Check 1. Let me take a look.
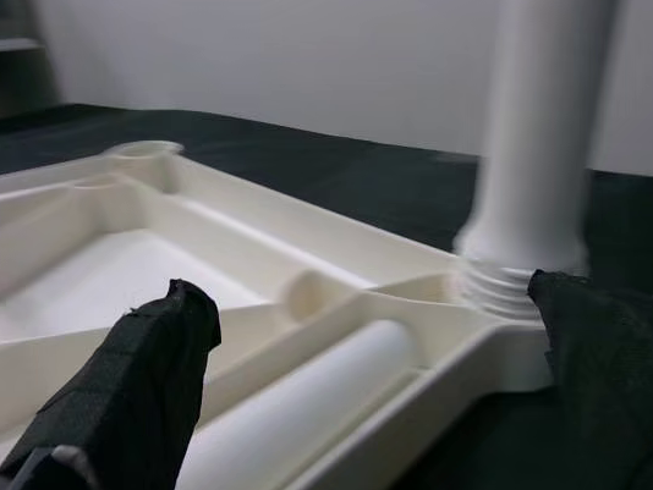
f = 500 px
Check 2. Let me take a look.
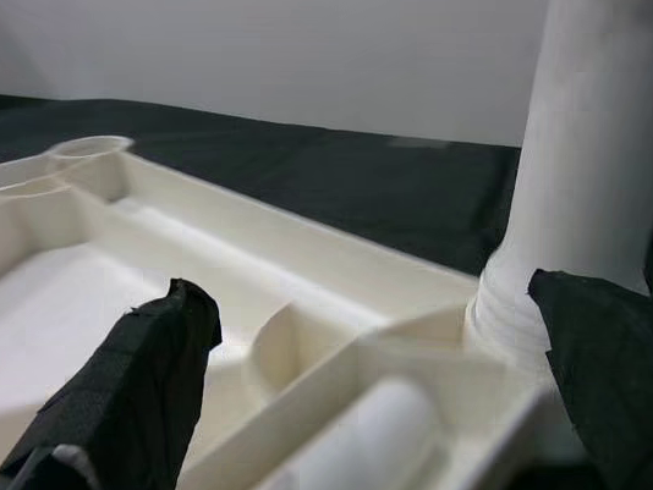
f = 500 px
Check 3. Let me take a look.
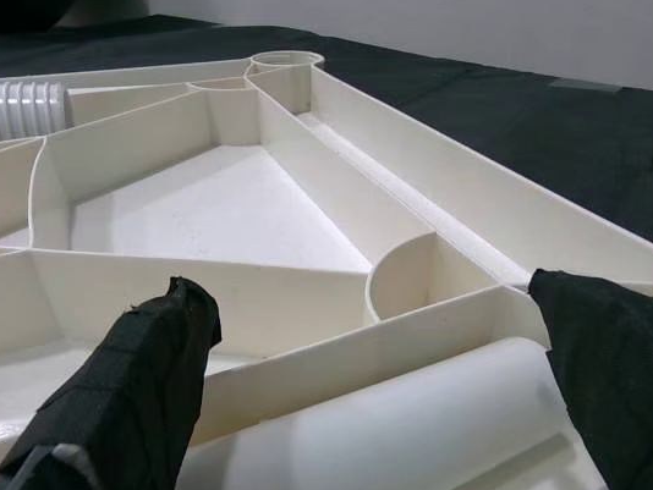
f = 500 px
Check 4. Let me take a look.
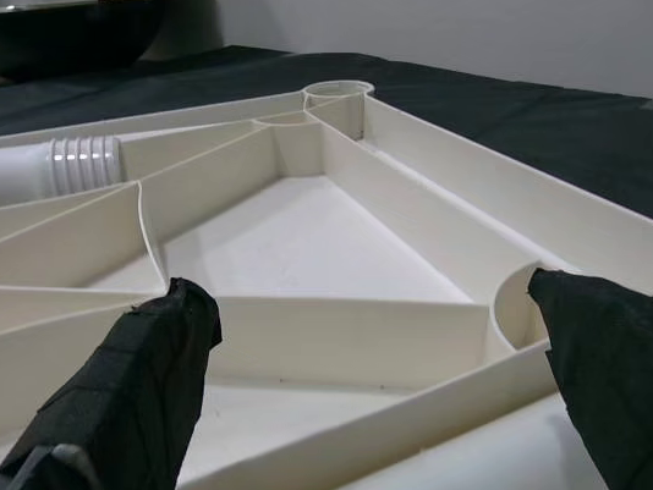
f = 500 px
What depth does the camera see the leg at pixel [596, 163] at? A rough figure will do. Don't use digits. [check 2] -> five inches
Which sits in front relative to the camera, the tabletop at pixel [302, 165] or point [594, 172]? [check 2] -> point [594, 172]
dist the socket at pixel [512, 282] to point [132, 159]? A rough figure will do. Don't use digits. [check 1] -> twelve inches
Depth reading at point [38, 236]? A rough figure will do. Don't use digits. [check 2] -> eleven inches
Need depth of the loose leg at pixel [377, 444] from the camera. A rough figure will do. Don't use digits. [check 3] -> four inches
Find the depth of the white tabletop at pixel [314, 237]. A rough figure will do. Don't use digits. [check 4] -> ten inches
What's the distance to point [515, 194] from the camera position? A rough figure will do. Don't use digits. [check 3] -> eight inches
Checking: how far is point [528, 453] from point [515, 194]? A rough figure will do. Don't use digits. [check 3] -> four inches
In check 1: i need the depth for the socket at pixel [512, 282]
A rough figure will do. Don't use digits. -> seven inches
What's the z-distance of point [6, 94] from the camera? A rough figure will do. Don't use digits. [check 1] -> thirty-five inches
